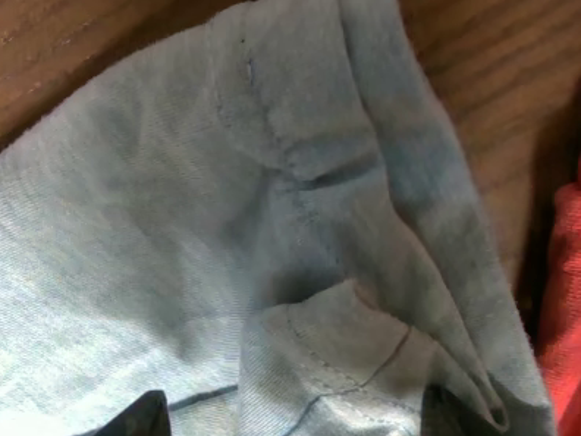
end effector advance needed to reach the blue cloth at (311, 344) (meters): 0.008
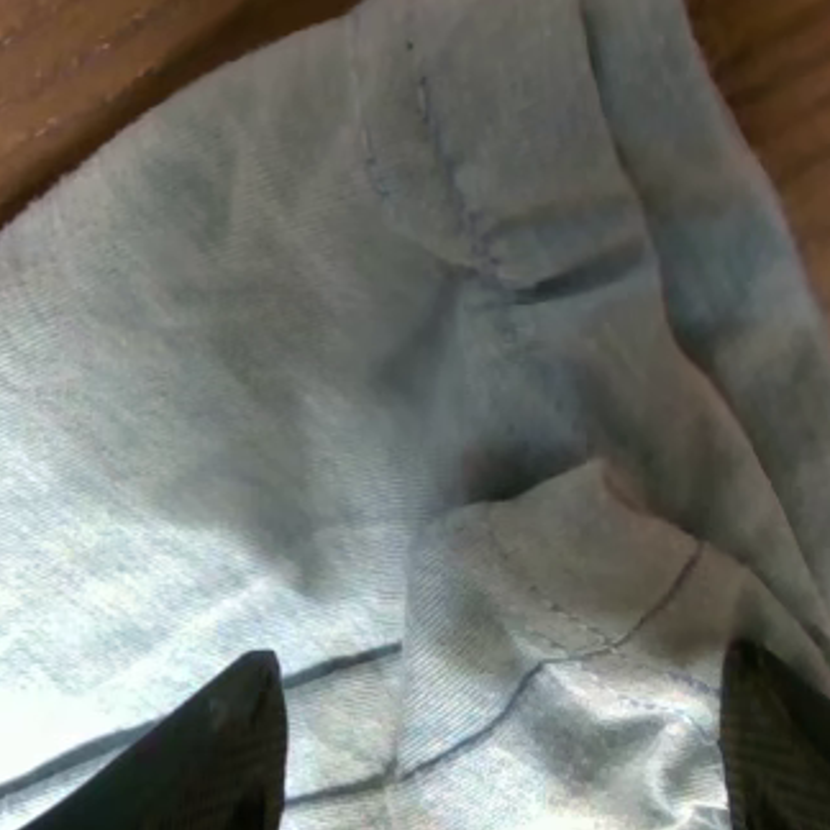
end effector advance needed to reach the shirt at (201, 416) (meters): 0.019
